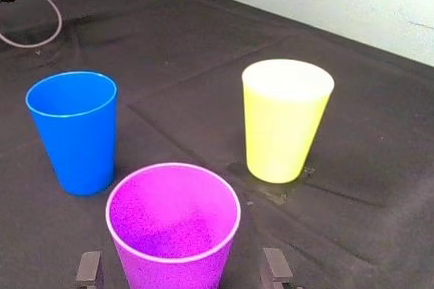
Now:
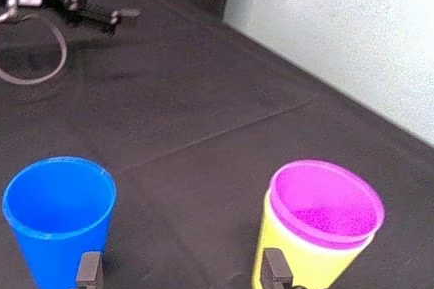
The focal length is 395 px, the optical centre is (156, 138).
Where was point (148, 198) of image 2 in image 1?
[150, 121]
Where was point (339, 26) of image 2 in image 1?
out of view
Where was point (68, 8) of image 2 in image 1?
out of view
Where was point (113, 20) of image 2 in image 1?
out of view
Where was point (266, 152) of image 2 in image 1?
hidden
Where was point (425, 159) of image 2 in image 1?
[395, 66]
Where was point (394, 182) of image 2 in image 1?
[368, 85]
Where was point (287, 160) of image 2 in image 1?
hidden
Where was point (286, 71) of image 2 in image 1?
[263, 18]
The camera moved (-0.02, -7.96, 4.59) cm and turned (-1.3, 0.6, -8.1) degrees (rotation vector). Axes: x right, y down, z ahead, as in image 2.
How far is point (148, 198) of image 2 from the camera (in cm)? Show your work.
Same point in image 1: (150, 121)
Lens distortion: small
Without the rotation = (150, 121) rotated by (1.3, -0.6, 8.1) degrees = (149, 111)
Parallax in y = 111 - 198 = -87 px
Pixels from centre = 111 - 138 = -27 px
Depth = (focal length × move down - pixels from centre × move ahead) / parallax = (395 × (-7.96) - (-27) × 4.59) / (-87) = (-3144.2 - (-123.93)) / (-87) = -3020.27 / (-87) = 34.7 cm
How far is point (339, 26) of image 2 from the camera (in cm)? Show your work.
Same point in image 1: out of view, so can't triangulate
Estimated depth ≈ 79.3 cm
